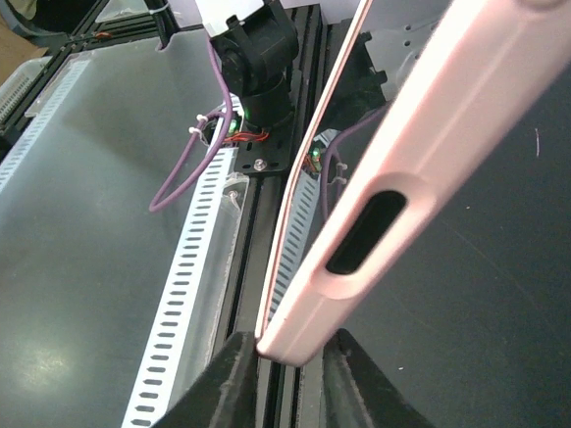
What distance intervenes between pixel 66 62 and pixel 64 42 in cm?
11.7

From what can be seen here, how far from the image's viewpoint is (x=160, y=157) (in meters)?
0.537

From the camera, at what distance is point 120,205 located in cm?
49.9

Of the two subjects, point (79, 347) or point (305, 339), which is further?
point (79, 347)

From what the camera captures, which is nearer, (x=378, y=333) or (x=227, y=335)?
(x=378, y=333)

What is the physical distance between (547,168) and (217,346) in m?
0.371

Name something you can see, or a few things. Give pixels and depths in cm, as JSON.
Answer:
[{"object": "phone case", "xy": [411, 157], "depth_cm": 4.8}]

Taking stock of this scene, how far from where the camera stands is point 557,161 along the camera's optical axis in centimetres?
39.0

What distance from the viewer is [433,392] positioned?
0.294 meters

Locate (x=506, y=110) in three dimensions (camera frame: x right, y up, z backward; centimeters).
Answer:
(2.6, 1.2, -4.4)

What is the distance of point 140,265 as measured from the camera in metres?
0.431

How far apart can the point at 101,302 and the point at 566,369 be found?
16.91 inches

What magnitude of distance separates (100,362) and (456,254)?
358mm

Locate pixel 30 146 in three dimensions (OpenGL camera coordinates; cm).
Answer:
(-43.0, 11.4, -63.7)

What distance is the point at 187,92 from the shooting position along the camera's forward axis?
61.9 cm

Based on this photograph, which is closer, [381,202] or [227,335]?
[381,202]

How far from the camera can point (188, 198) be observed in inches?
18.76

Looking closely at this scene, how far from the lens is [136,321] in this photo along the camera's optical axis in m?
0.389
